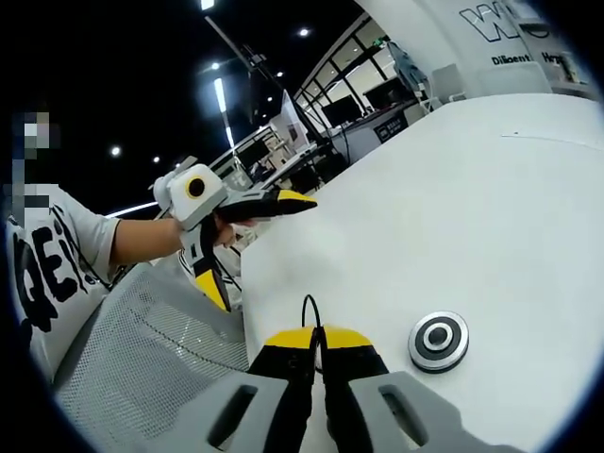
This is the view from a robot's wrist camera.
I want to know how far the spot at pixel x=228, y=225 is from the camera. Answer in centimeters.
27.5
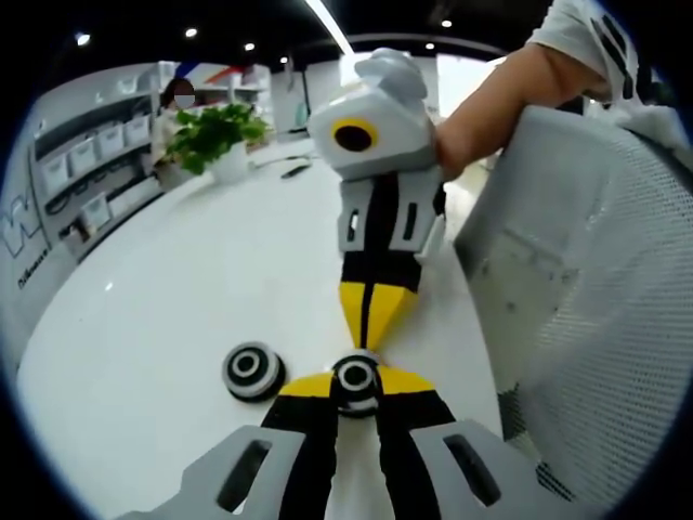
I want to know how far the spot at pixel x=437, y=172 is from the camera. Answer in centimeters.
13.5
